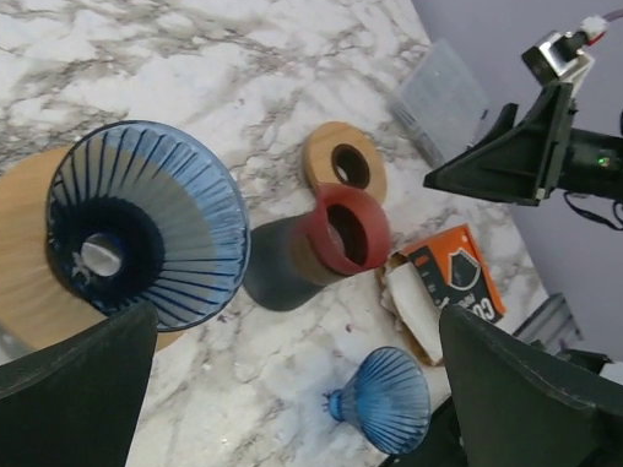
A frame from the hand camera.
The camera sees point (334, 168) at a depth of 558 millimeters.
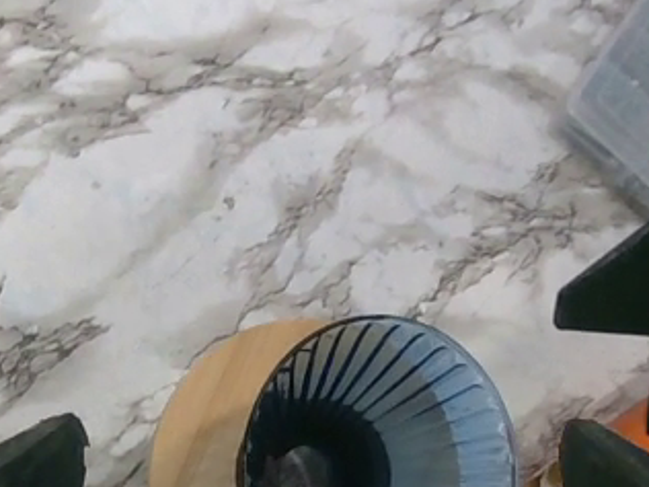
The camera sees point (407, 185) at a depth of 528 millimeters.
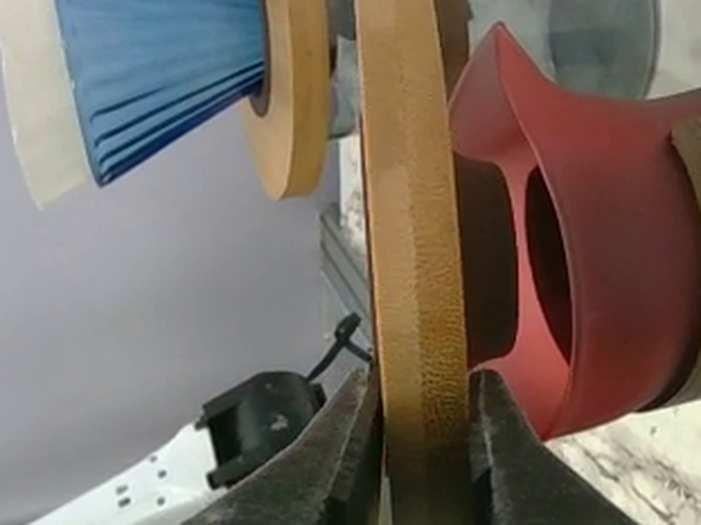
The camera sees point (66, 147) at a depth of 279 millimeters.
